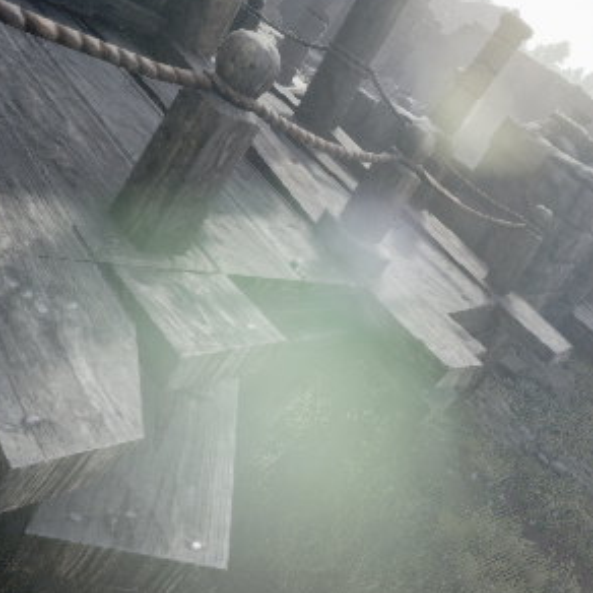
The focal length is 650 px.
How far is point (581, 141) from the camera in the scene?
737 centimetres

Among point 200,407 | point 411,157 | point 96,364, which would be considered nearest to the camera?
point 96,364

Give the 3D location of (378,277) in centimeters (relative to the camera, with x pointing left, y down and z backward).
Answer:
(-46, -11, -349)

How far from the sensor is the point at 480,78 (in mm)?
10062

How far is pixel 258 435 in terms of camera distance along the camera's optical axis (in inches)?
152

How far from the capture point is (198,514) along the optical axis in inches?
78.5

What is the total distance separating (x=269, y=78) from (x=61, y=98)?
45.1 inches

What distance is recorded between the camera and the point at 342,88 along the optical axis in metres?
5.96

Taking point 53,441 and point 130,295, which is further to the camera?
point 130,295

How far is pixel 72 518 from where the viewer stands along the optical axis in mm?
1839

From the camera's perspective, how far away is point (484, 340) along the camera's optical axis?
6981mm

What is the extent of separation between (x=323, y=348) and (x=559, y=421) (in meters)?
7.63

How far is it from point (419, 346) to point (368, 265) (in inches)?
20.2

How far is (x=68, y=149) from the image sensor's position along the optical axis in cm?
244

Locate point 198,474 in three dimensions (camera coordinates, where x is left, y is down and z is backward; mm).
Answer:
(256, 490, -2102)

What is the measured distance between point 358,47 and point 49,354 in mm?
4944

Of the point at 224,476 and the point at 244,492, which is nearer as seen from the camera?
the point at 224,476

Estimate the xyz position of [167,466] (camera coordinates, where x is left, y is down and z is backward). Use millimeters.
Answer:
(337, 457, -2078)

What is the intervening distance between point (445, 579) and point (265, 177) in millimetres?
3471

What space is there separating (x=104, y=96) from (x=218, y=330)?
1603mm

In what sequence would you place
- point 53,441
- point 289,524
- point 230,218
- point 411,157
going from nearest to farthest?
point 53,441
point 230,218
point 411,157
point 289,524

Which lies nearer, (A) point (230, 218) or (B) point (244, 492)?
(A) point (230, 218)

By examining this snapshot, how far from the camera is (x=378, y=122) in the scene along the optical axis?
7.85m
